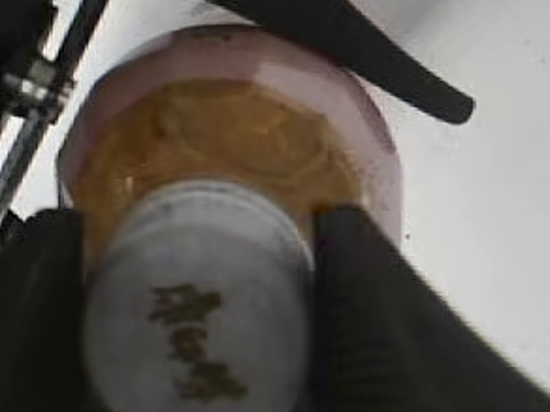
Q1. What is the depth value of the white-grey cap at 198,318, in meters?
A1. 0.110 m.

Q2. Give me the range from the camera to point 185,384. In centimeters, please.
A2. 11.2 cm.

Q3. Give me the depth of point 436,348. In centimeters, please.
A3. 8.8 cm.

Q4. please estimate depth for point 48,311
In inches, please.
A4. 3.6 in.

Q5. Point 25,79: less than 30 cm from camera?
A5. Yes.

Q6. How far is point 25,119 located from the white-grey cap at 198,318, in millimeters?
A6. 75 mm.

